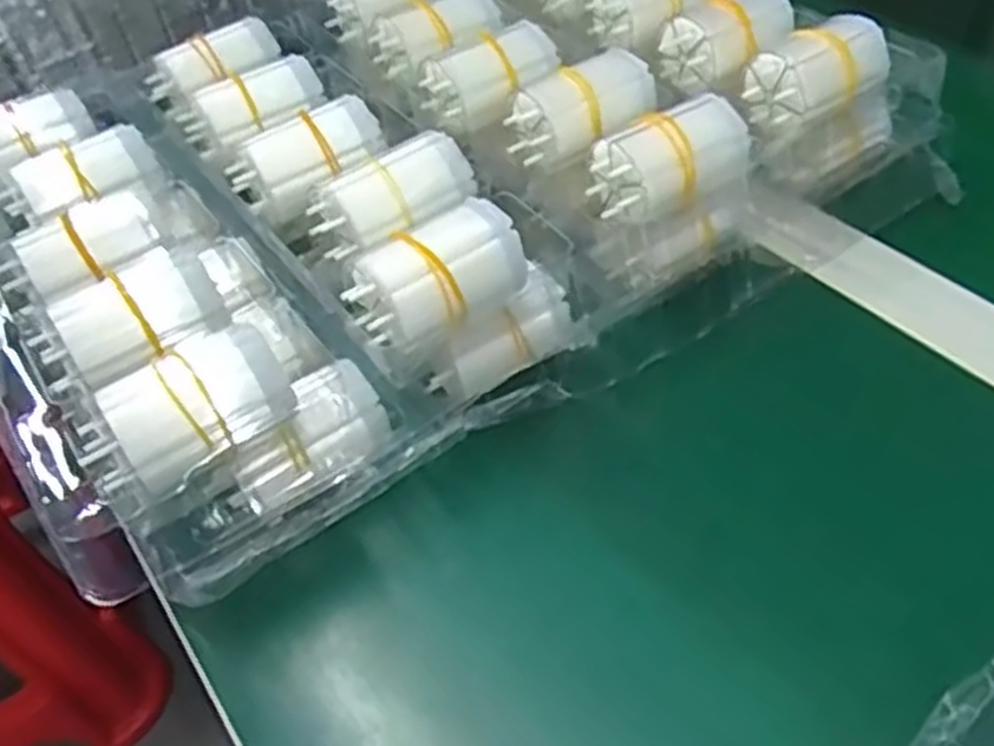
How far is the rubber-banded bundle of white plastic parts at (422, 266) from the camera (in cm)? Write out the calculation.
Endpoints: (358, 323), (518, 231)
Real size: about 6.5 cm
Apparent size = sqrt((518 - 358)^2 + (323 - 231)^2) = 185 px
Focal length: about 900 px
Distance = focal length * real size / apparent size = 900 * 6.5 / 185 = 31.6 cm
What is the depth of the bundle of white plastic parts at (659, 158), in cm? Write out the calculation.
Endpoints: (588, 195), (740, 115)
Real size: about 6.8 cm
Apparent size = sqrt((740 - 588)^2 + (195 - 115)^2) = 172 px
Distance = focal length * real size / apparent size = 900 * 6.8 / 172 = 35.6 cm
